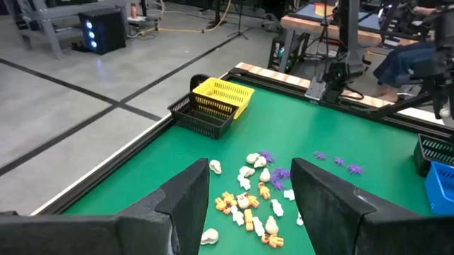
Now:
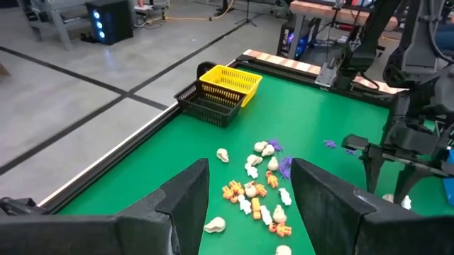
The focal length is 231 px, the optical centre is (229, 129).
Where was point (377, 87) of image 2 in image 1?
[363, 100]
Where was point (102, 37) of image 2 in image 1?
[94, 46]
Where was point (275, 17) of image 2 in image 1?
[266, 31]
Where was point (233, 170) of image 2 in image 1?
[225, 181]
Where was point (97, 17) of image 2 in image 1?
[90, 27]
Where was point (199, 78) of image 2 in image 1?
[192, 91]
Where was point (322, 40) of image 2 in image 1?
[311, 54]
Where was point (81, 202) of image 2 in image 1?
[72, 214]
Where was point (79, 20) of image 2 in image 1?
[71, 29]
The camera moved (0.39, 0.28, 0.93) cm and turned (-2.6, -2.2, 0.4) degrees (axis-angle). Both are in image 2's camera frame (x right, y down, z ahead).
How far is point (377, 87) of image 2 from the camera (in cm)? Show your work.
Match in image 1: (363, 100)
Lens distortion: small
Corrected for the turn = (363, 100) rotated by (2.6, 2.2, -0.4) degrees = (376, 87)
Parallax in x = 376 - 377 = -1 px, too small to triangulate
Depth by eye: about 73.5 cm
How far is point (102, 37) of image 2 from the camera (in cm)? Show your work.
Match in image 1: (94, 46)
Lens distortion: small
Corrected for the turn = (94, 46) rotated by (2.6, 2.2, -0.4) degrees = (103, 37)
Parallax in x = 103 - 102 = 1 px, too small to triangulate
Depth by eye: about 274.5 cm
